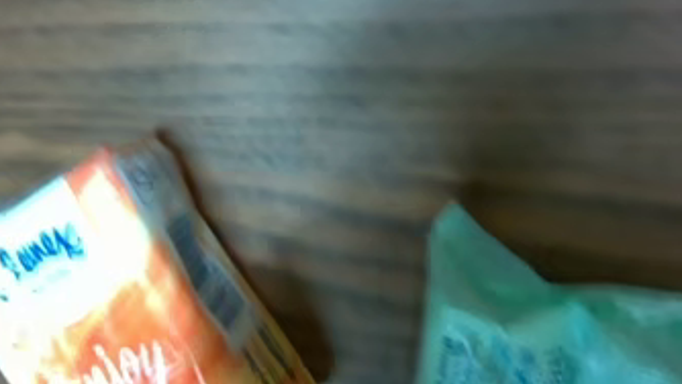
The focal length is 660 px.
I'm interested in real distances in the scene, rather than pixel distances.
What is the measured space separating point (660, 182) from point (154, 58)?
0.343 feet

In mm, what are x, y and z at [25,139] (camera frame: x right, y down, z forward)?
(-75, -12, 147)

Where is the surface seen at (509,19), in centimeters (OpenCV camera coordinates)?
(3.1, -3.3, 13.4)

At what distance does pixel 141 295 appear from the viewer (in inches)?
4.62

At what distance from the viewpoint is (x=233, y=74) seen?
0.140 meters

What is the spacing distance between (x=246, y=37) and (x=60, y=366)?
0.077m

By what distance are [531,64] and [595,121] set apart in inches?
0.64

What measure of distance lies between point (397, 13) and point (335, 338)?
0.233 feet

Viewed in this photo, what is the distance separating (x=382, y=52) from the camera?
13.7cm

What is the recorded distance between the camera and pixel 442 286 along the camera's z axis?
0.415 ft

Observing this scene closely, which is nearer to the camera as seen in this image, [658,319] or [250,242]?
[658,319]

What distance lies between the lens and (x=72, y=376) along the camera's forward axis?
0.121 meters

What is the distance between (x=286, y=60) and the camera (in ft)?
0.456

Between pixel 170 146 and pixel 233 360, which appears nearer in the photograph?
pixel 233 360

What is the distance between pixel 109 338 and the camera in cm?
11.8

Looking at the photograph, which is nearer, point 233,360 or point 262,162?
point 233,360

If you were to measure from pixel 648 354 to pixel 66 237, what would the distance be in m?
0.104

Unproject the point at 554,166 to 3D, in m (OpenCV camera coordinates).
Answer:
(0.041, -0.005, 0.139)

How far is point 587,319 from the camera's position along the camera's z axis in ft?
0.392

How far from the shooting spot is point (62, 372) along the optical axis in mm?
121

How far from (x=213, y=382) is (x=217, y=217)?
0.041m
